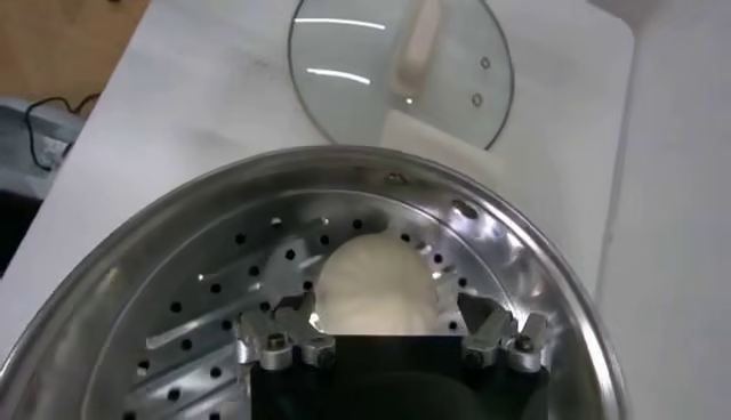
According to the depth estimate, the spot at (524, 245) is 23.7 centimetres from the camera.
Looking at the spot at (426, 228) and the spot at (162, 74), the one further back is the spot at (162, 74).
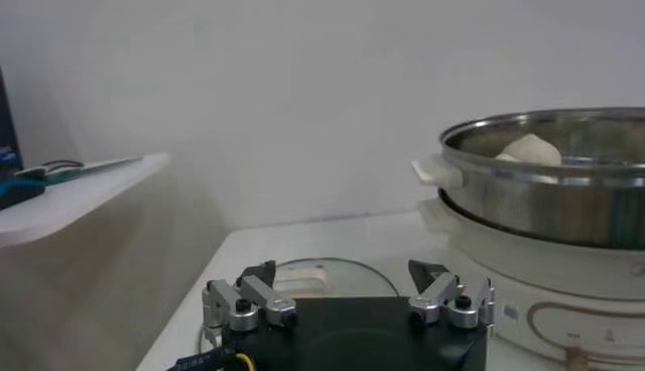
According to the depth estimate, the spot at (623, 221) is 26.8 centimetres from the camera.
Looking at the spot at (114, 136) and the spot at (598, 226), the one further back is the spot at (114, 136).
